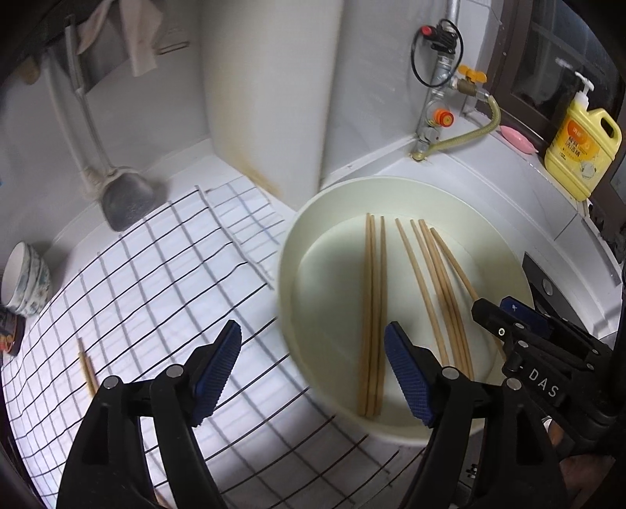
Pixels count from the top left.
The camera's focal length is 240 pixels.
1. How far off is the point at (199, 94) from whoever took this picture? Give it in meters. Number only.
0.320
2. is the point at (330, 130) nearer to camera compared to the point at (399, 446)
nope
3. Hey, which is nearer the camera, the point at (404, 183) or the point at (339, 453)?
point at (339, 453)
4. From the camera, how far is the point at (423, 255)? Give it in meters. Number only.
0.280
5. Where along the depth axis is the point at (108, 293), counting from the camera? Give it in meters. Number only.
0.243
